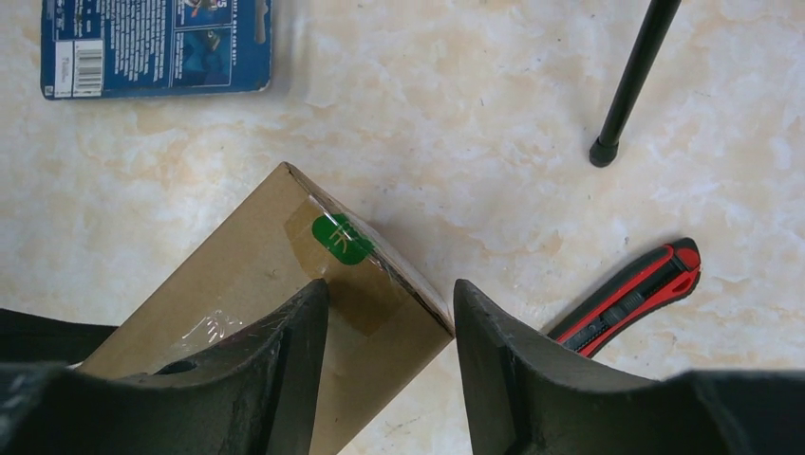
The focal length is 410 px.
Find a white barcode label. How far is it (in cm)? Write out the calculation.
Pixel: (87, 56)
Edge pixels: (87, 41), (87, 96)
Size in pixels = 96 - 41 = 55 px
Real size: about 4.5 cm
Distance = focal length * real size / size in pixels = 410 * 4.5 / 55 = 33.5 cm
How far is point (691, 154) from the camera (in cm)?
31.7
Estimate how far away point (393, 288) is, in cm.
14.7
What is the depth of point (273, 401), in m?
0.084
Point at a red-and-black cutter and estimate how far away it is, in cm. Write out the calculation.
Pixel: (655, 282)
Edge pixels: (614, 277), (640, 318)
Size in pixels = sqrt((640 - 614)^2 + (318 - 277)^2) = 49 px
Real size: about 3.4 cm
Distance = focal length * real size / size in pixels = 410 * 3.4 / 49 = 28.4 cm
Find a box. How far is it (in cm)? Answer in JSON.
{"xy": [126, 47], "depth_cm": 32.3}
